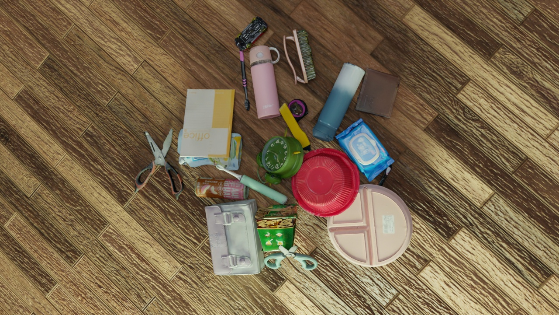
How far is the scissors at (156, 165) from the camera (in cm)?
118.7
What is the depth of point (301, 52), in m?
1.087
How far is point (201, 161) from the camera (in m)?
1.141
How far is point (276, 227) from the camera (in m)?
1.048
